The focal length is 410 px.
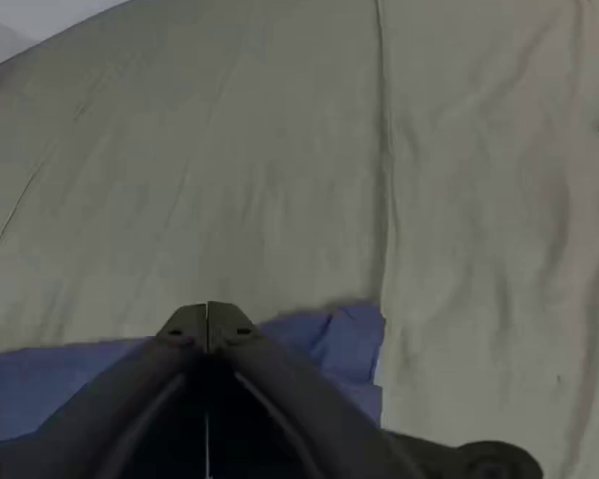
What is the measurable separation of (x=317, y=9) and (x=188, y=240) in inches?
17.05

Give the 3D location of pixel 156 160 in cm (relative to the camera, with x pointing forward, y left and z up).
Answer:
(46.6, 17.2, 9.3)

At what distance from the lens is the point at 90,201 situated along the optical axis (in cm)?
45.2

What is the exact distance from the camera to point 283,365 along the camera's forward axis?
0.085 meters

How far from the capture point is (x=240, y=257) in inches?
14.30

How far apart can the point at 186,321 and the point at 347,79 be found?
42.5cm

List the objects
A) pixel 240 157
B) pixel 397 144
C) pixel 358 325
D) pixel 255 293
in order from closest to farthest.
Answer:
pixel 358 325 → pixel 255 293 → pixel 397 144 → pixel 240 157

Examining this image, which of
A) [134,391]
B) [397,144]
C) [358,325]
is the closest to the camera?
[134,391]

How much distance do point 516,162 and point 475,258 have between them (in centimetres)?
10.6

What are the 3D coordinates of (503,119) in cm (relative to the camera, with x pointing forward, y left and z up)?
(37.4, -20.9, 10.6)

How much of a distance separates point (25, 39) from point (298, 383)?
131.4cm

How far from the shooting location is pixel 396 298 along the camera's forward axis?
0.312 meters

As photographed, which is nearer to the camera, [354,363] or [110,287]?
[354,363]

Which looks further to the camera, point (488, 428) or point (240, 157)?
point (240, 157)

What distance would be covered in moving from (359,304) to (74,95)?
63.8 centimetres

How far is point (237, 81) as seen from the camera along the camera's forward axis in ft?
1.700

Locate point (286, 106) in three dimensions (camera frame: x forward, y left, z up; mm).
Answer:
(463, 13, 154)

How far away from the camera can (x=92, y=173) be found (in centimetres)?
48.4

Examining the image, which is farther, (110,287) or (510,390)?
(110,287)

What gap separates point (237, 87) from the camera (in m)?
0.509

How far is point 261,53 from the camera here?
54.2cm

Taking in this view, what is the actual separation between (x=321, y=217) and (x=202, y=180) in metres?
0.143

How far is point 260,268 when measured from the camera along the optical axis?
0.353 meters
